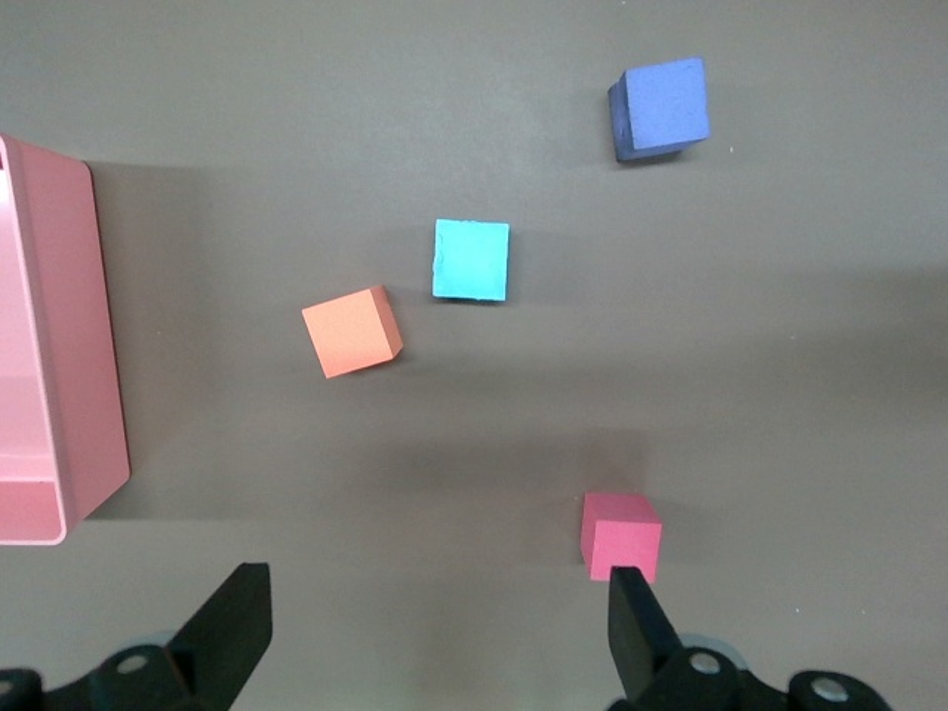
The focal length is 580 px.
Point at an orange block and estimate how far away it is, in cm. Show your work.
Position in the image: (351, 332)
Edges: (342, 297), (365, 368)
Apparent size = sqrt((365 - 342)**2 + (368 - 297)**2) = 75 px
Actual size ~ 6.0 cm
Distance from the camera = focal length * actual size / apparent size = 580 * 6.0 / 75 = 46.4 cm
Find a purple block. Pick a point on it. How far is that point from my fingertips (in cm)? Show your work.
Where the fingertips would meet: pixel (442, 579), depth ~ 16.4 cm
Purple block: pixel (661, 108), depth ~ 43.0 cm
Ahead = object depth - fingertip depth = 43.0 - 16.4 = 26.6 cm
Right of the fingertips ~ 14.8 cm
Down from the fingertips ~ -25.3 cm
Straight-line distance = sqrt(ahead**2 + right**2 + down**2) = sqrt(26.6**2 + 14.8**2 + (-25.3)**2) = 39.6 cm
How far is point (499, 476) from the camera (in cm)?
55.5
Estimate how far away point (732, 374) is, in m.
0.533
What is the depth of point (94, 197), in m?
0.503
